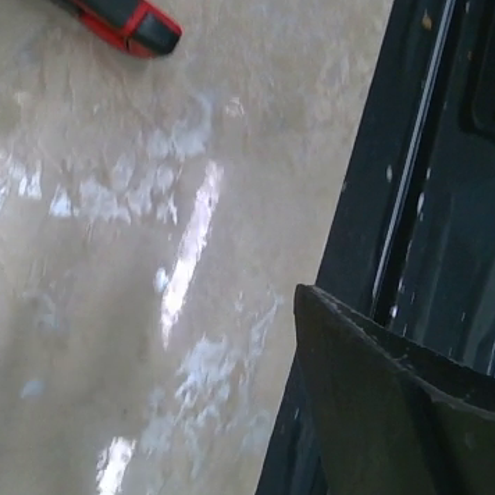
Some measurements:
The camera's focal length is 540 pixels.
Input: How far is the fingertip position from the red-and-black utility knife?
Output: 11.8 cm
